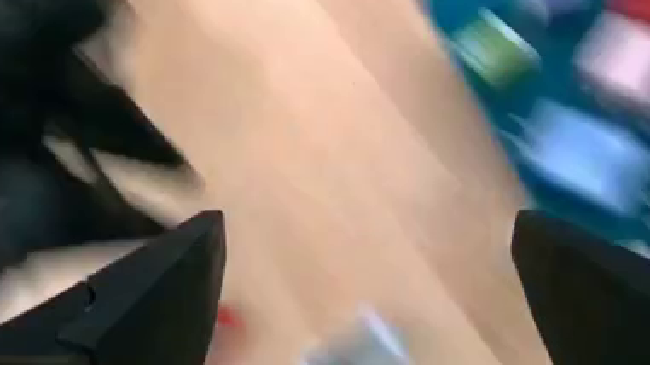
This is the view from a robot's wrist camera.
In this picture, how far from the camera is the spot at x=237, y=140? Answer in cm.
~46.4 cm.
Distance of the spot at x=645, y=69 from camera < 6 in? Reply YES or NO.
NO.
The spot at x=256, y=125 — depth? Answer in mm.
~462 mm.
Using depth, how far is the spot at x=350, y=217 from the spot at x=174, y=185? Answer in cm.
~16.2 cm.
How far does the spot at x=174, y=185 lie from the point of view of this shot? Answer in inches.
~18.6 in.
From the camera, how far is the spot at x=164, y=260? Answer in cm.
~8.3 cm.
